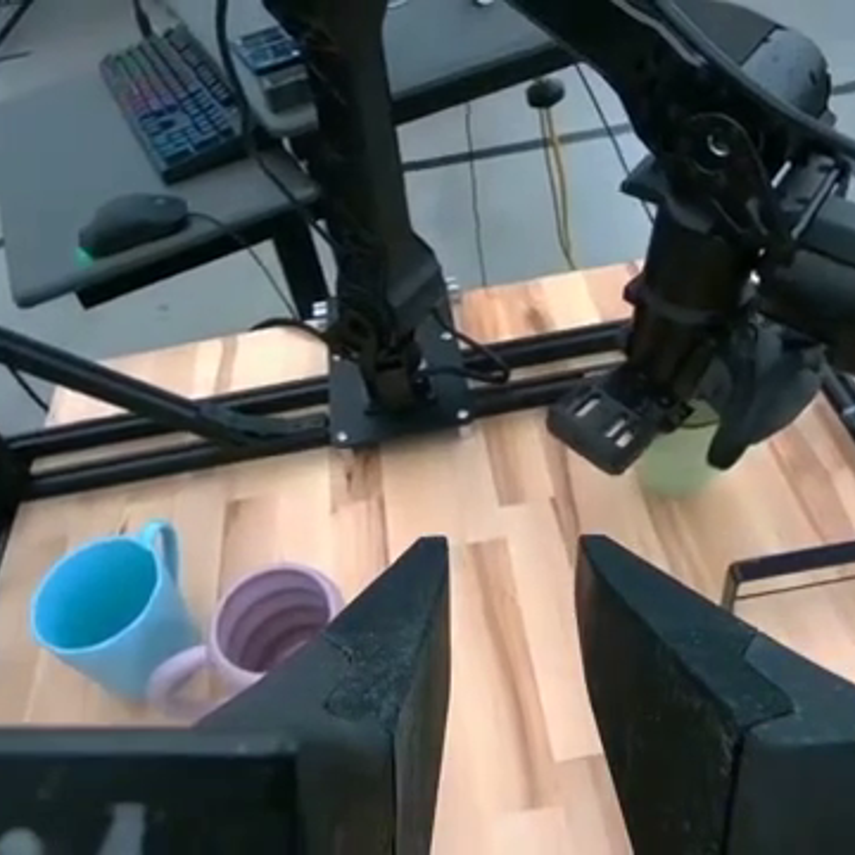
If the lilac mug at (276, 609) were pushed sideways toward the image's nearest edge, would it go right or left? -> Left
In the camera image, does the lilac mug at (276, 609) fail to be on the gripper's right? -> Yes
